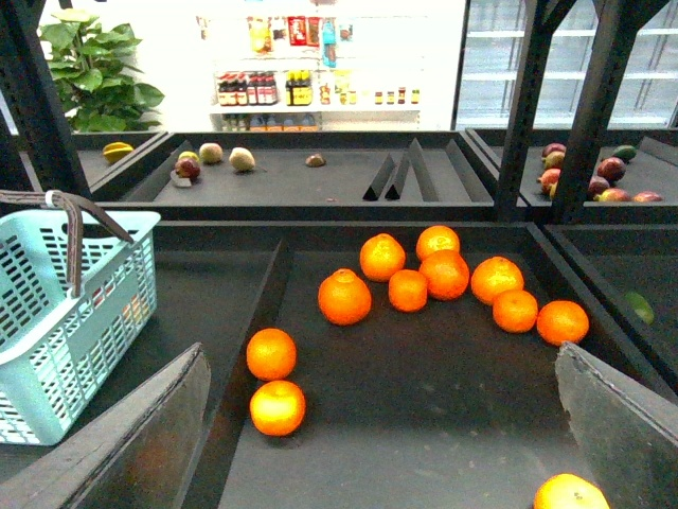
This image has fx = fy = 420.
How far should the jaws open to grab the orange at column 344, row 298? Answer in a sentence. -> The orange at column 344, row 298 has a width of 3.8 in.
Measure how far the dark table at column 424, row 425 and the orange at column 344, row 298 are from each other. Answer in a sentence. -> From the dark table at column 424, row 425 to the orange at column 344, row 298 it is 9.9 in.
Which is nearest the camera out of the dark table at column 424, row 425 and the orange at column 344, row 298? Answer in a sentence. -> Of the dark table at column 424, row 425 and the orange at column 344, row 298, the camera is closer to the dark table.
